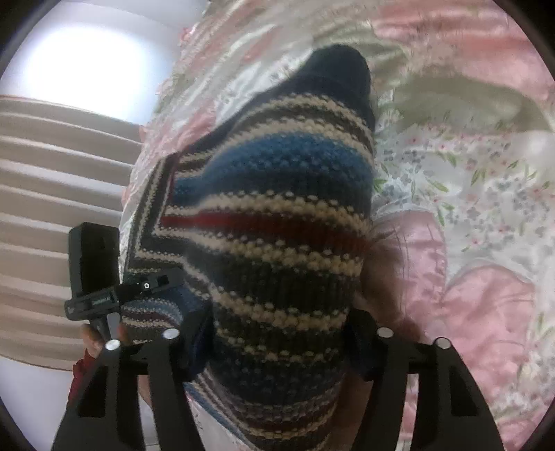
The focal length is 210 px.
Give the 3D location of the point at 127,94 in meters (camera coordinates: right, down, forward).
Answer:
(-0.927, -0.878, 0.847)

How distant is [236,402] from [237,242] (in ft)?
0.25

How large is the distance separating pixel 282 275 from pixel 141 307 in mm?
173

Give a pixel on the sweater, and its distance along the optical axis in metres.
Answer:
[278, 208], 0.075 metres

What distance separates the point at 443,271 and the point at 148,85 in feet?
5.41

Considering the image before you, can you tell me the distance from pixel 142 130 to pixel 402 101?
0.83 metres

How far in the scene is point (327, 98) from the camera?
0.265 feet

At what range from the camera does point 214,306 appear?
3.36 inches

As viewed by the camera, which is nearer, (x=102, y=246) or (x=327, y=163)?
(x=327, y=163)

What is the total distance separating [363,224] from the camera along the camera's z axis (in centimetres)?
8.5

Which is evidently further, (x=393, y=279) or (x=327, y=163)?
(x=393, y=279)

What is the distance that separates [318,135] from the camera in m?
0.08

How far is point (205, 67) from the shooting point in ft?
1.23

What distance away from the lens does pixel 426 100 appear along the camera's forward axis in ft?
0.32

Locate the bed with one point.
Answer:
[468,191]

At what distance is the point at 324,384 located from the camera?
7.7 centimetres

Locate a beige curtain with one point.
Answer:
(52, 208)

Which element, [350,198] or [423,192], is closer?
[350,198]

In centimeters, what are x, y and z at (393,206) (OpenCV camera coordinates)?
(7.0, -1.8, 11.4)

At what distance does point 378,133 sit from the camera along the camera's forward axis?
0.13 m
